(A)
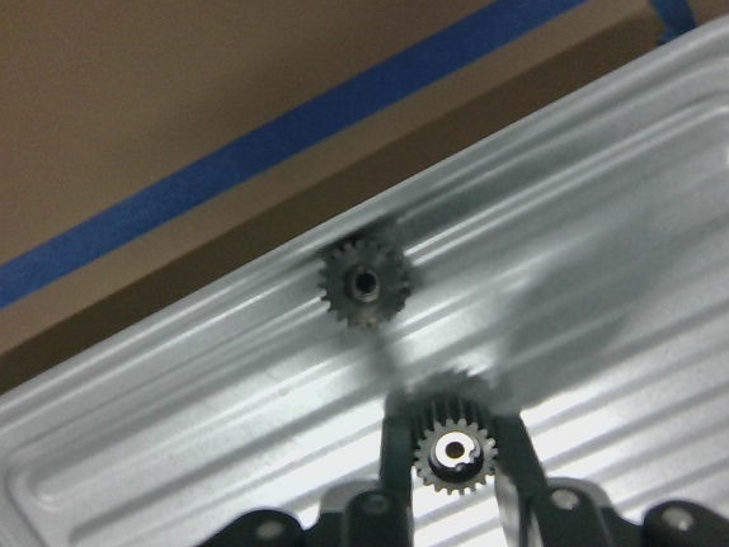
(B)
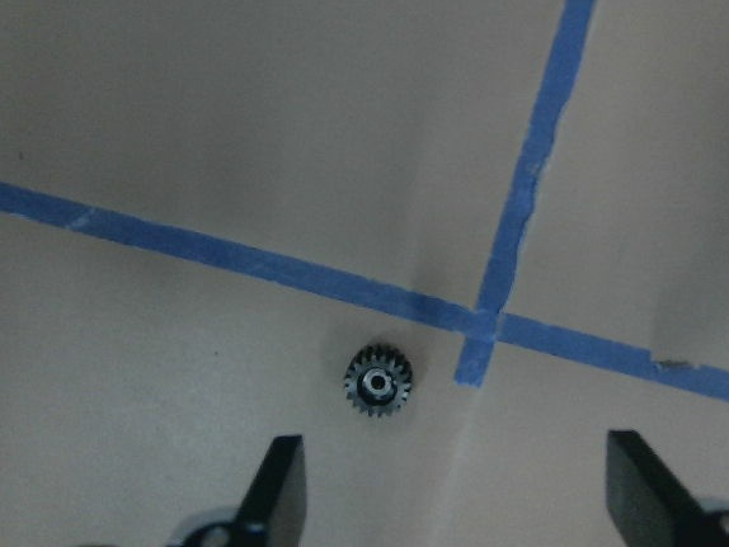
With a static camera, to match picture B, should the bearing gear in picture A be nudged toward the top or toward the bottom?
Toward the bottom

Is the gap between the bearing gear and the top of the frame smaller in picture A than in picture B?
Yes

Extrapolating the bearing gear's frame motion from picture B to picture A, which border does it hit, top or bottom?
Top

